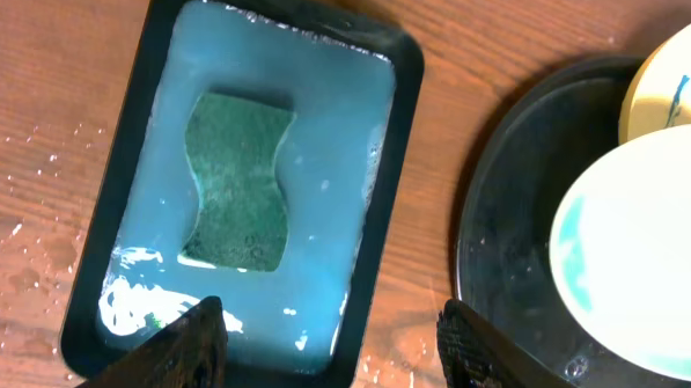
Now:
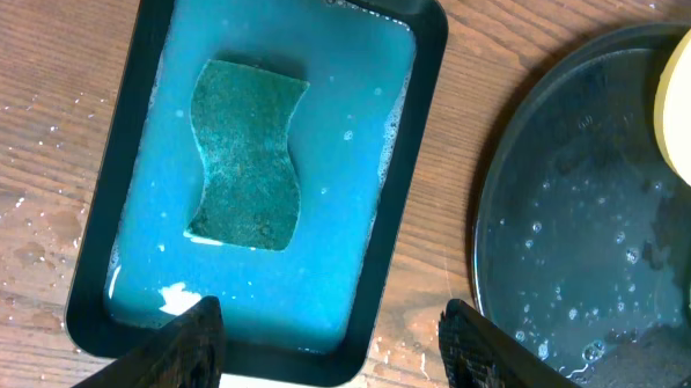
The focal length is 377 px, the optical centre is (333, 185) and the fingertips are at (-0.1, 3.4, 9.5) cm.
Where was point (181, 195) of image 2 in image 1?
[175, 220]
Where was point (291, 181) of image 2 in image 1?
[279, 205]
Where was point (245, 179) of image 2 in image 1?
[236, 204]
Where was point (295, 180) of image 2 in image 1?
[283, 204]
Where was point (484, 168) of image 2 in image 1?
[463, 190]
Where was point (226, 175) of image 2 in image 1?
[219, 201]
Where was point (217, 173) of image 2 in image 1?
[210, 198]
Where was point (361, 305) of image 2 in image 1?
[350, 323]
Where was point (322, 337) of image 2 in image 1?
[311, 357]
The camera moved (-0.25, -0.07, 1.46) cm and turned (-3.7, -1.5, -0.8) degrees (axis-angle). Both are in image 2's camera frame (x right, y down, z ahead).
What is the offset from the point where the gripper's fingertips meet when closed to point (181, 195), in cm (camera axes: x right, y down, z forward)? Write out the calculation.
Match in image 1: (175, 220)
Lens distortion: small
Corrected for the turn = (175, 220) rotated by (3.7, 1.5, 0.8) degrees = (187, 193)
Disparity in x = 187 - 181 = 6 px, too small to triangulate
Depth ≈ 25.7 cm
Right of the camera = (x - centre x) · depth / focal length = (181 - 333) · 25.7 / 377 = -10.4 cm
Down from the camera = (y - centre y) · depth / focal length = (195 - 185) · 25.7 / 377 = 0.7 cm
From the fingertips = (right, down, depth) - fingertips = (-10.4, 0.7, 25.7) - (-0.1, 3.4, 9.5) = (-10.3, -2.7, 16.2) cm
Between the fingers? no
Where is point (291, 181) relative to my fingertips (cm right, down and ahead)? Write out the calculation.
Match in image 1: (279, 205)
Lens distortion: small
Corrected for the turn = (279, 205) rotated by (3.7, 1.5, 0.8) degrees = (289, 180)
Disparity in x = 289 - 291 = -2 px, too small to triangulate
Depth ≈ 25.1 cm
Right of the camera = (x - centre x) · depth / focal length = (291 - 333) · 25.1 / 377 = -2.8 cm
Down from the camera = (y - centre y) · depth / focal length = (181 - 185) · 25.1 / 377 = -0.3 cm
From the fingertips = (right, down, depth) - fingertips = (-2.8, -0.3, 25.1) - (-0.1, 3.4, 9.5) = (-2.7, -3.7, 15.6) cm
Between the fingers? no
